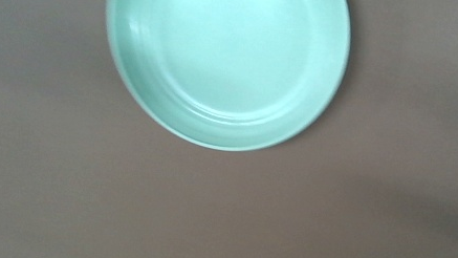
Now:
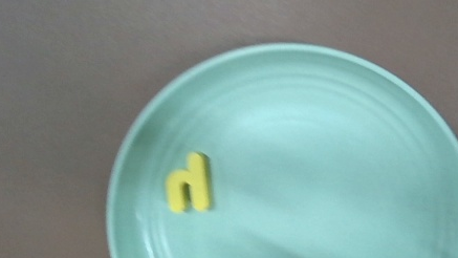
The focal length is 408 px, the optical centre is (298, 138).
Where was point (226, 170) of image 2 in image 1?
[184, 3]
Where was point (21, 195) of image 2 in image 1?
[55, 48]
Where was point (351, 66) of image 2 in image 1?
out of view
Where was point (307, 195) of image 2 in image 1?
[240, 11]
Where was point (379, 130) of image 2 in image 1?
out of view
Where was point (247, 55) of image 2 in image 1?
out of view
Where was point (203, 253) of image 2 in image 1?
[180, 64]
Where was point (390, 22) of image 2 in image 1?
out of view
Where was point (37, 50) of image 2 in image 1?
out of view
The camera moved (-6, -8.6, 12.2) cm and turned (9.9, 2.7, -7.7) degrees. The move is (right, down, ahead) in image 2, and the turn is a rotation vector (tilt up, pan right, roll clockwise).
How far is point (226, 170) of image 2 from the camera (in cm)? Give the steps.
Match in image 1: (184, 3)
Lens distortion: small
Without the rotation = (184, 3) rotated by (-9.9, -2.7, 7.7) degrees = (183, 62)
Parallax in y = 62 - 170 = -108 px
Pixels from centre = 62 - 138 = -76 px
Depth = (focal length · move down - pixels from centre · move ahead) / parallax = (408 · (-8.6) - (-76) · 12.2) / (-108) = (-3508.8 - (-927.2)) / (-108) = -2581.6 / (-108) = 23.9 cm
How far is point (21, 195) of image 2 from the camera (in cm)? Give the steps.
Match in image 1: (55, 48)
Lens distortion: small
Without the rotation = (55, 48) rotated by (-9.9, -2.7, 7.7) degrees = (46, 85)
Parallax in y = 85 - 195 = -110 px
Pixels from centre = 85 - 138 = -53 px
Depth = (focal length · move down - pixels from centre · move ahead) / parallax = (408 · (-8.6) - (-53) · 12.2) / (-110) = (-3508.8 - (-646.6)) / (-110) = -2862.2 / (-110) = 26.0 cm
